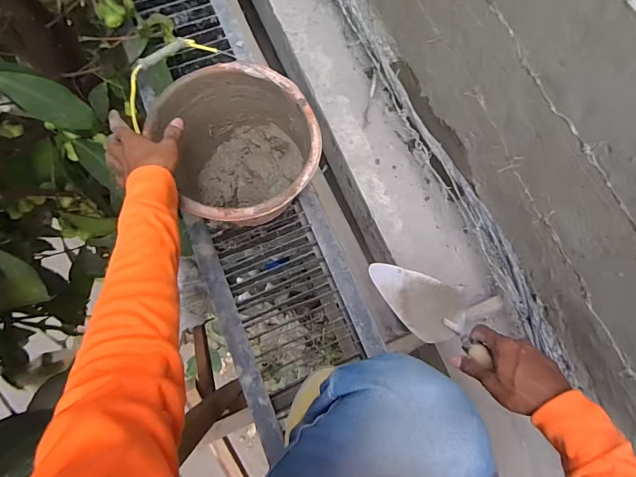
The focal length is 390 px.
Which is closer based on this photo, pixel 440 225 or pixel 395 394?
pixel 395 394

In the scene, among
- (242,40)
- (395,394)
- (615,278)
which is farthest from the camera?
(242,40)

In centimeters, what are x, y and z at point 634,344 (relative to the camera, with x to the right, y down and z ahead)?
(47.7, 16.0, 59.7)

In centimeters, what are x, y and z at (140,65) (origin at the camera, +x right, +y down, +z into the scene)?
(-27.9, -27.3, 60.9)

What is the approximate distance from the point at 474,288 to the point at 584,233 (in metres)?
0.305

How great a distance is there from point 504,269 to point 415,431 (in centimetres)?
57.9

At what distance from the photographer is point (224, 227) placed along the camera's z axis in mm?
799

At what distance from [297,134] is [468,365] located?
18.56 inches

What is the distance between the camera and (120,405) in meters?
0.286

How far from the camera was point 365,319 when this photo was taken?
73.2 cm

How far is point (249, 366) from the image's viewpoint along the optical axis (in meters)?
0.707

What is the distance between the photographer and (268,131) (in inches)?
29.80

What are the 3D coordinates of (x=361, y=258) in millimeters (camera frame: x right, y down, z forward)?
(119, 55, 1075)

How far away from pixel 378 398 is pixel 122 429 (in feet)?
0.593

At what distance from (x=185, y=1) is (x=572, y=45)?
34.05 inches

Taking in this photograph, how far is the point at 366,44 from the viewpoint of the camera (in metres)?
0.941

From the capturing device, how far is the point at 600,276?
608 mm

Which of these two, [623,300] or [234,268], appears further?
[234,268]

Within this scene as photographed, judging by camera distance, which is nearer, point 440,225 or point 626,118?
point 626,118

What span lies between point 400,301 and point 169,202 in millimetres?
371

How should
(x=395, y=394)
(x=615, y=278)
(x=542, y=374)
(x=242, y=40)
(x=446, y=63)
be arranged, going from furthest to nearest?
(x=242, y=40)
(x=446, y=63)
(x=615, y=278)
(x=542, y=374)
(x=395, y=394)

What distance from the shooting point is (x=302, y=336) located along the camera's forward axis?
2.581 feet

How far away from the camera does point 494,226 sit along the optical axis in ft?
2.557
